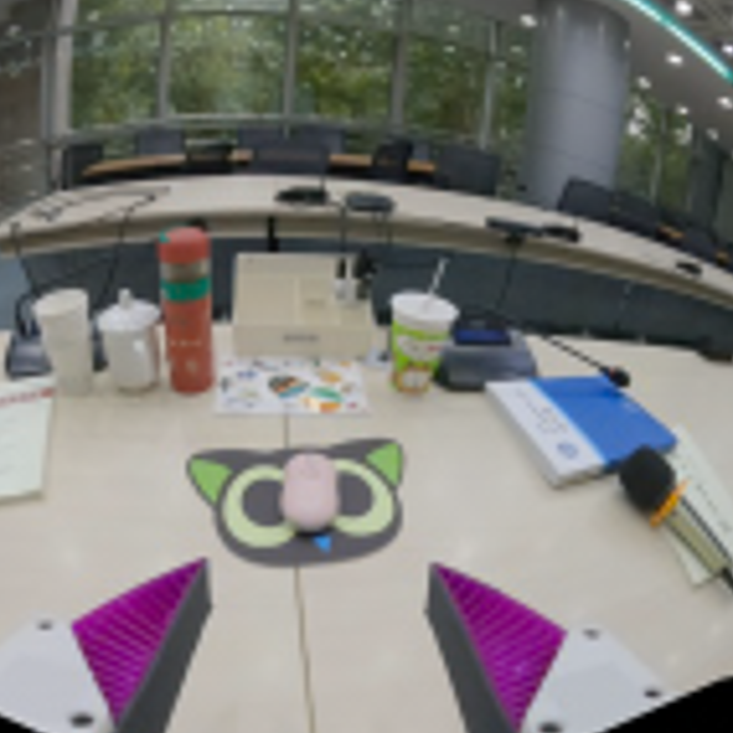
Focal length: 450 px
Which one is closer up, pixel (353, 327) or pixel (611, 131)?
pixel (353, 327)

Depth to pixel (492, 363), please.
2.3 feet

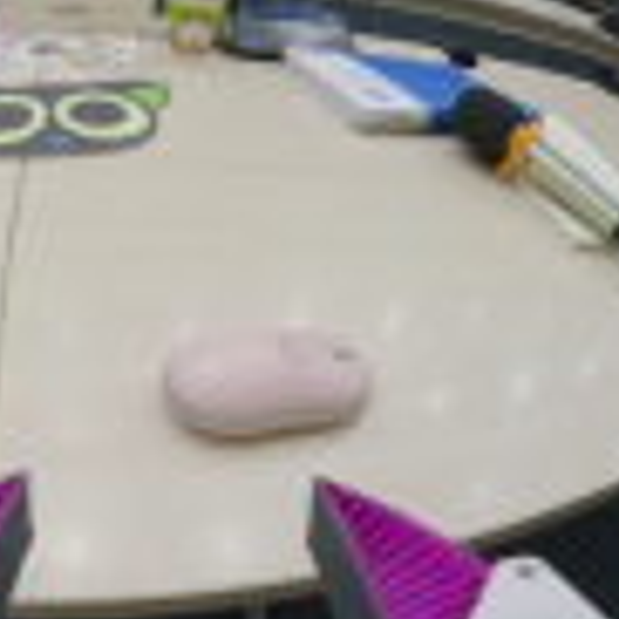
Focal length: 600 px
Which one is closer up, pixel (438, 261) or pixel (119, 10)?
pixel (438, 261)

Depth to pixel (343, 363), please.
1.0 feet

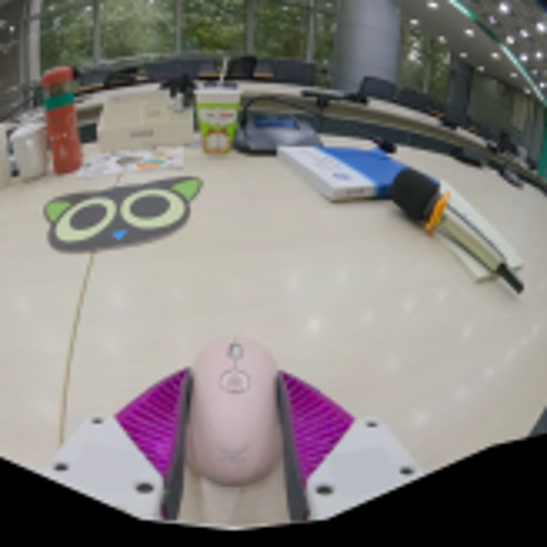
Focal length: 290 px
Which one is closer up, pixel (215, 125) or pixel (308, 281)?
pixel (308, 281)

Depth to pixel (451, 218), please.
1.2 feet

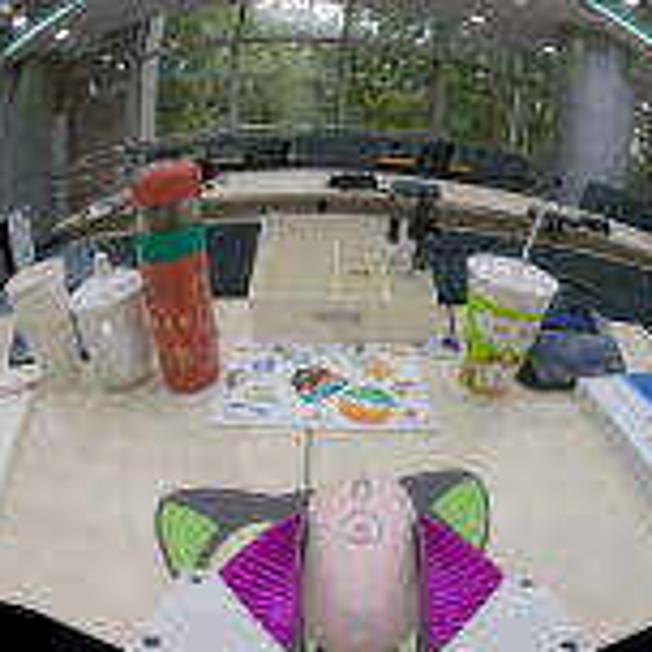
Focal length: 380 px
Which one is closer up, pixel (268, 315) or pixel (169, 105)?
pixel (268, 315)

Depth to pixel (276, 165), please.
7.9 feet

